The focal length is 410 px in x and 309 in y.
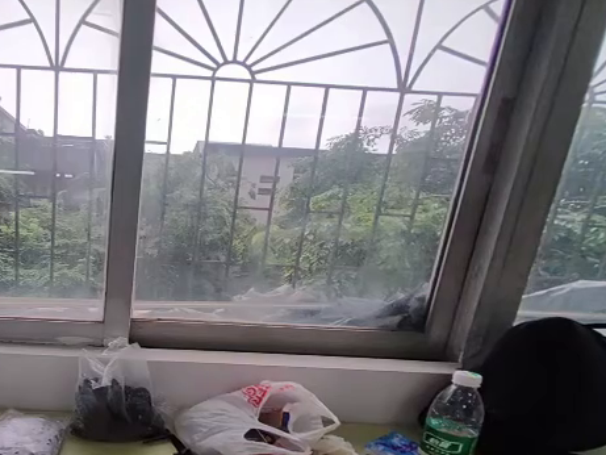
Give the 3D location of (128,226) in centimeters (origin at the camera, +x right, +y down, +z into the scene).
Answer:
(-30.7, -1.3, 71.0)

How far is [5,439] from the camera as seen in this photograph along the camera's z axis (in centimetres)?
43.2

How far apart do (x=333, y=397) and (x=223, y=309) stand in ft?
1.268

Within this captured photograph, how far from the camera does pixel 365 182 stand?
3.645 m

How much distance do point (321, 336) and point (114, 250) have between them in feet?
1.689

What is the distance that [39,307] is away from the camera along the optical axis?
968mm

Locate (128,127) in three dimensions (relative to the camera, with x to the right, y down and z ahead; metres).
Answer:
(-0.292, -0.231, 0.702)

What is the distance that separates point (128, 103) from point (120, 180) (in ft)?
0.528

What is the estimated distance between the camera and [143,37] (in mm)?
697

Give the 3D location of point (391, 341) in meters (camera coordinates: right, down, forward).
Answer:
(0.188, 0.329, 0.968)

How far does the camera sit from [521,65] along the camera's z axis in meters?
0.948

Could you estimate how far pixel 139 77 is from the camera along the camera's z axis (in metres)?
0.698

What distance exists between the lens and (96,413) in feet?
1.664

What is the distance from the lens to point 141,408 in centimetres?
56.9

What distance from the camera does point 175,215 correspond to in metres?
6.651
